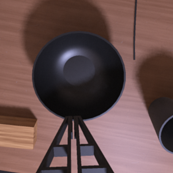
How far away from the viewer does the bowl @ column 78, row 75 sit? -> 38.5 cm.
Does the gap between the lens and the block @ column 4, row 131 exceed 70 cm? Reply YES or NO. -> NO.
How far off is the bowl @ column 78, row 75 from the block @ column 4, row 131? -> 19.2 cm.
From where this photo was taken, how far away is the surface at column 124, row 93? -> 40.5 cm.
